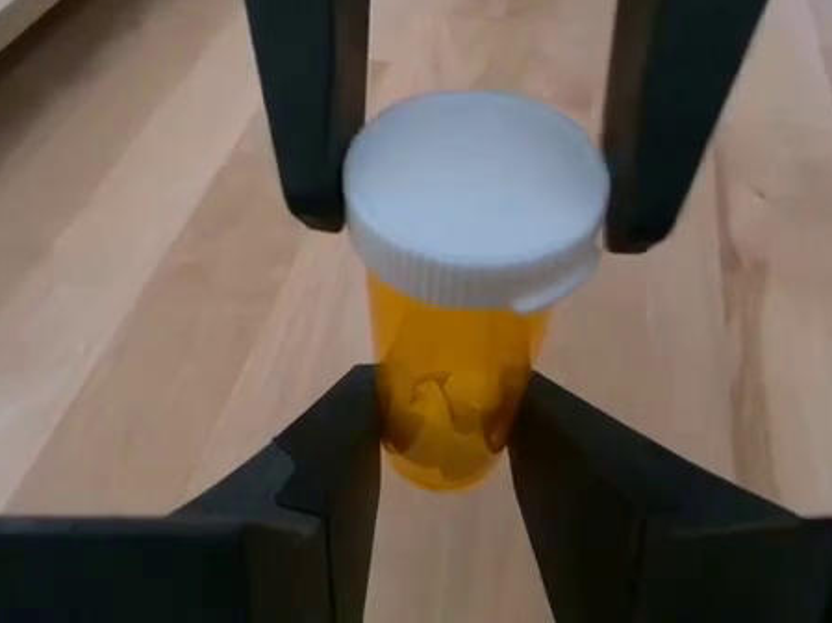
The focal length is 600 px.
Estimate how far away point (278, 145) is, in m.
0.06
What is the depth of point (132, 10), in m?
0.33
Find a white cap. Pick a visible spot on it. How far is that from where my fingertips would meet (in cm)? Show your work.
Where the fingertips would meet: at (440, 401), depth ≈ 11.0 cm
White cap: at (477, 180), depth ≈ 5.7 cm
Ahead = object depth - fingertip depth = 5.7 - 11.0 = -5.3 cm
Right of the fingertips ≈ -0.1 cm
Down from the fingertips ≈ -3.0 cm
Distance = √(ahead² + right² + down²) = √((-5.3)² + (-0.1)² + (-3.0)²) = 6.1 cm
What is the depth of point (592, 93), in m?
0.25
